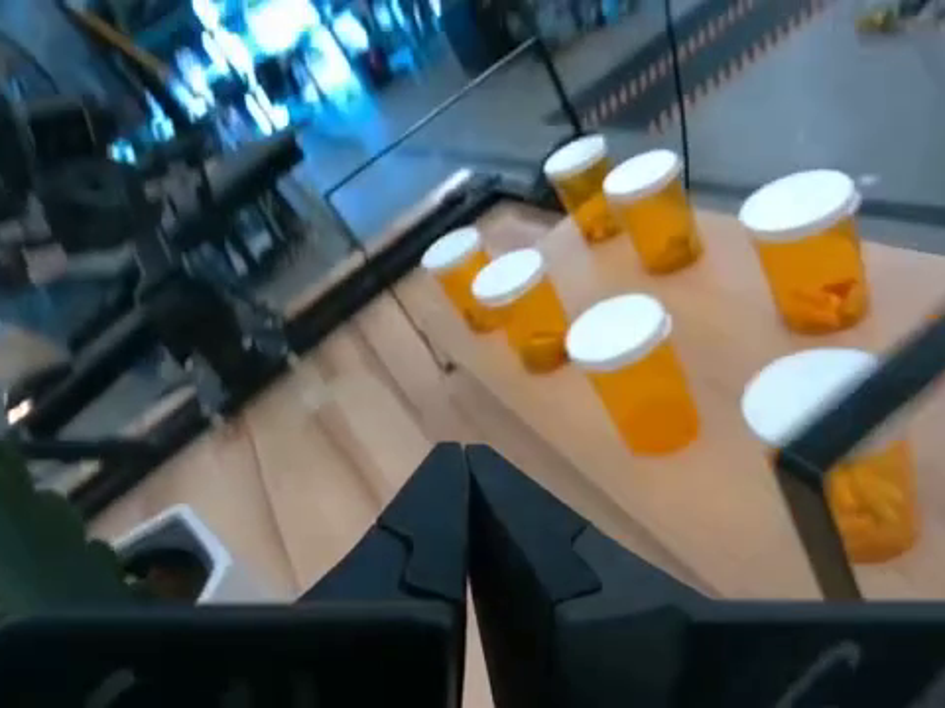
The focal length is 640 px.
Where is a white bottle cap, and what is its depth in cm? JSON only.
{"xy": [581, 150], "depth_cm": 46.4}
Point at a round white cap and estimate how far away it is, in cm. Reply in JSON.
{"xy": [512, 274], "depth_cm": 37.8}
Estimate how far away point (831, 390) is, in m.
0.209
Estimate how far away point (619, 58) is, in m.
3.046
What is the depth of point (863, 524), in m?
0.217
